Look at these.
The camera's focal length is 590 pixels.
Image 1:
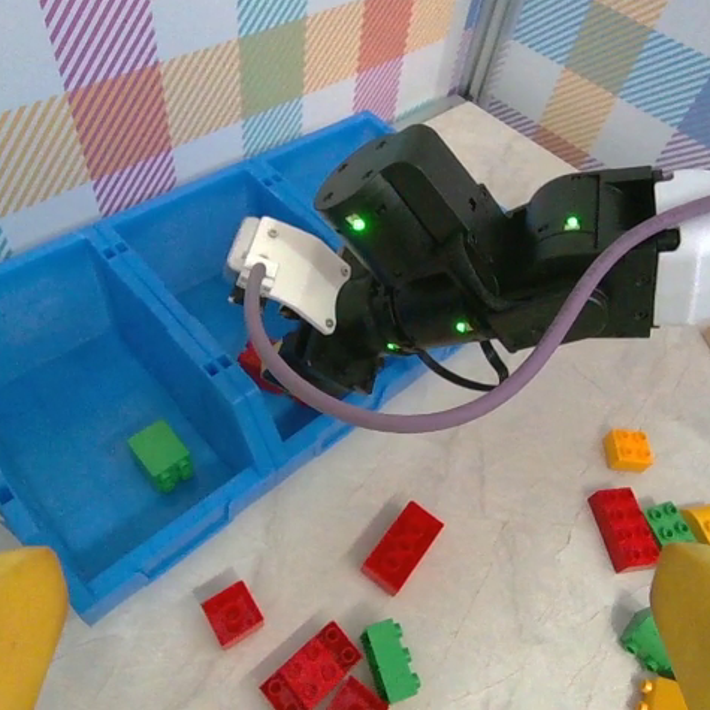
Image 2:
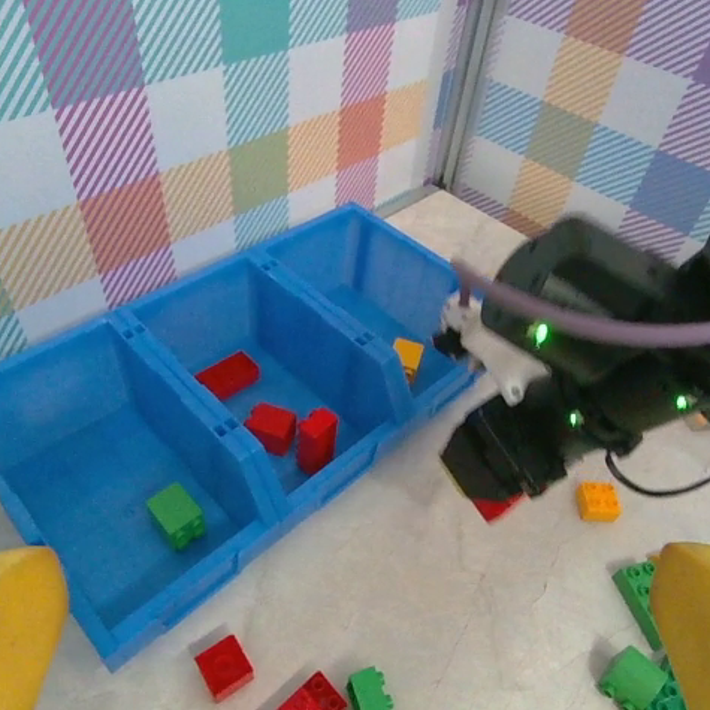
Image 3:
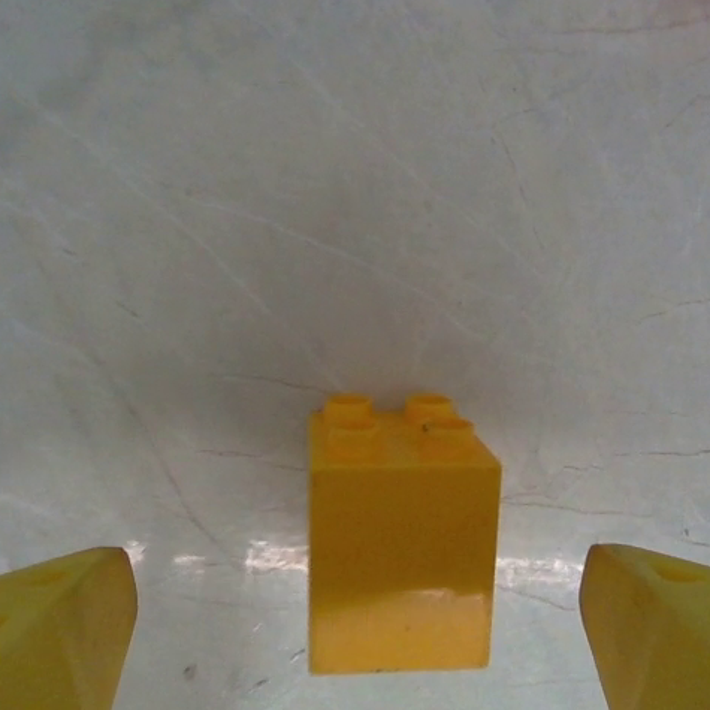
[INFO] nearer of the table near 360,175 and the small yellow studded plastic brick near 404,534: the small yellow studded plastic brick
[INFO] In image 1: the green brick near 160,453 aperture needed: 34 mm
